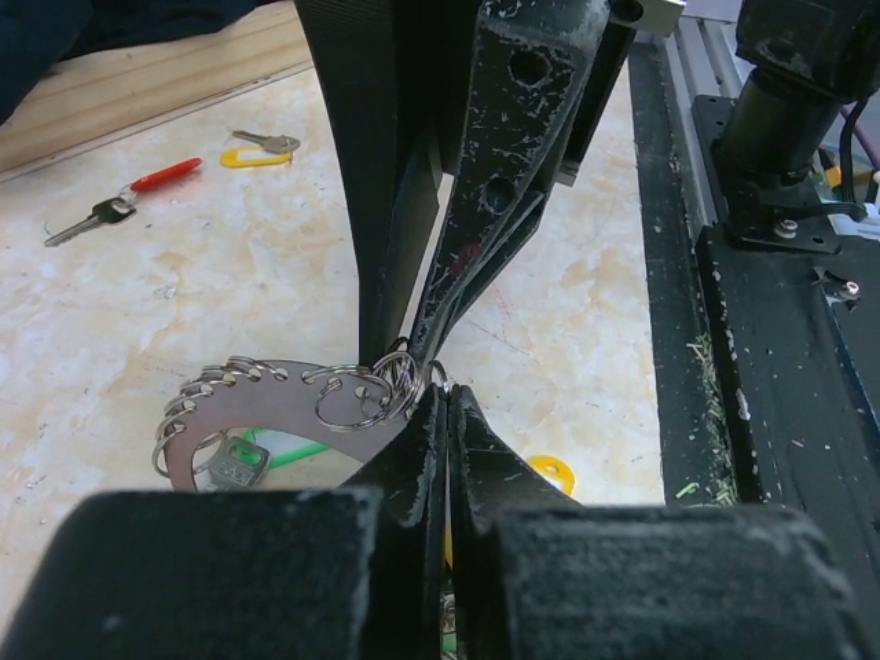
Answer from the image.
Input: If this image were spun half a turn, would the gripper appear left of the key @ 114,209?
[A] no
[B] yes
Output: B
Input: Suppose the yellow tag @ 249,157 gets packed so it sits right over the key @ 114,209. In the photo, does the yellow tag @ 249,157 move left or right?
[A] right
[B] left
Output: B
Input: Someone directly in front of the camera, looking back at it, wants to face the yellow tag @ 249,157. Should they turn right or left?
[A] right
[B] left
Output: A
